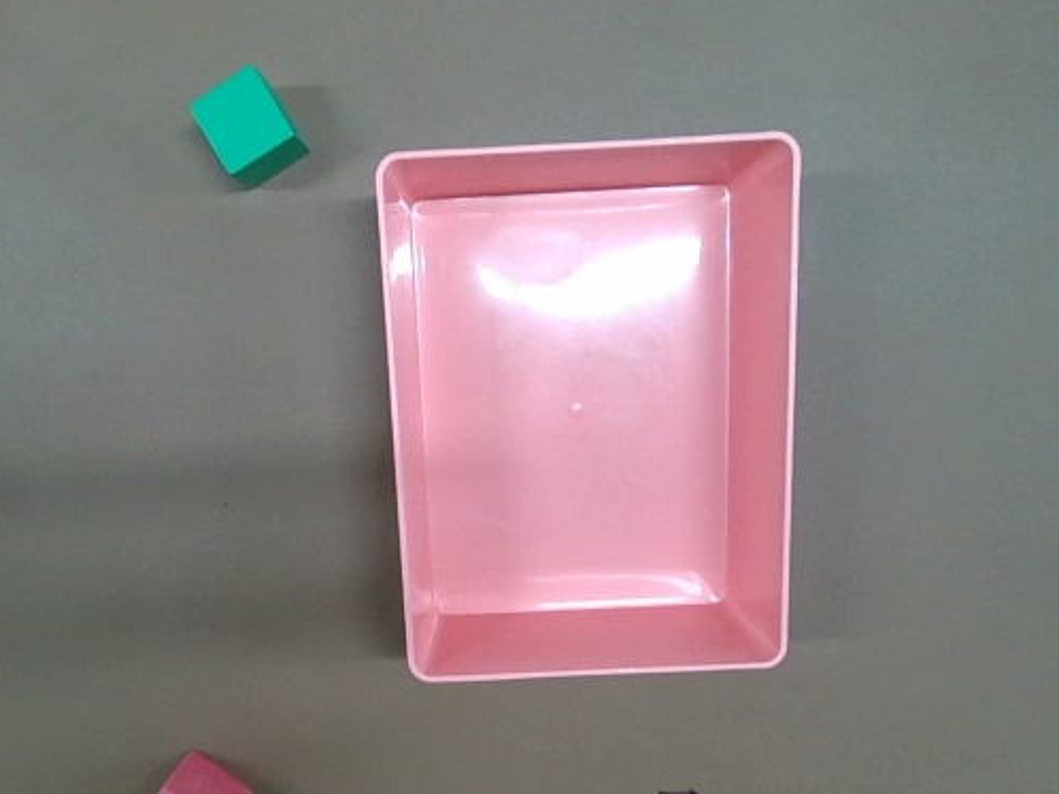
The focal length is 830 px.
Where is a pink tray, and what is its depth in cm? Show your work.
Pixel: (766, 420)
Endpoints: (586, 145), (611, 674)
Size in pixels = √((611 − 586)² + (674 − 145)²) = 530 px
Actual size ≈ 32.6 cm
Depth = focal length × actual size ÷ size in pixels = 830 × 32.6 ÷ 530 = 51.1 cm
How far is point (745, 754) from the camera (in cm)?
64.4
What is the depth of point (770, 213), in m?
0.502
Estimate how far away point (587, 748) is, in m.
0.646
